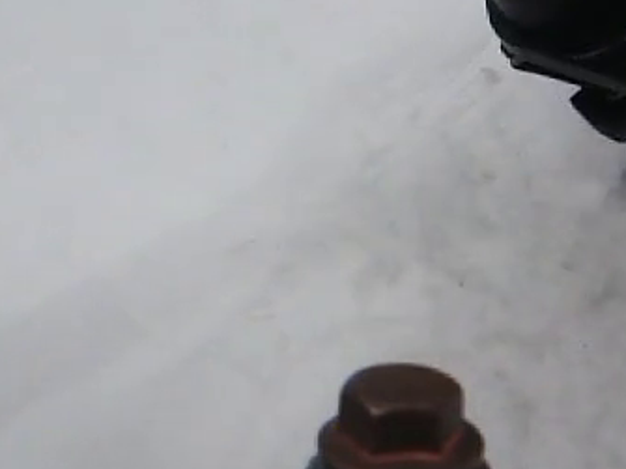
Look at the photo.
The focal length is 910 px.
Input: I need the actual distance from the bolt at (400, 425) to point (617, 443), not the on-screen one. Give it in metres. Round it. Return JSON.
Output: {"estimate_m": 0.25}
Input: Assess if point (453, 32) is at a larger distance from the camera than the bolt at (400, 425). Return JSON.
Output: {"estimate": true}
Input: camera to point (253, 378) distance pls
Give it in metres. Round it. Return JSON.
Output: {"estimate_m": 0.38}
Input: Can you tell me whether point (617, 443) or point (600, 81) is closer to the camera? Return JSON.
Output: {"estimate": "point (600, 81)"}
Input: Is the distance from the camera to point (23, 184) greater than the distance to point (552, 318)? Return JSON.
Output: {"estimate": true}
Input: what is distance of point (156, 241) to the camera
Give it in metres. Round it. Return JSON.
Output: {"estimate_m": 0.43}
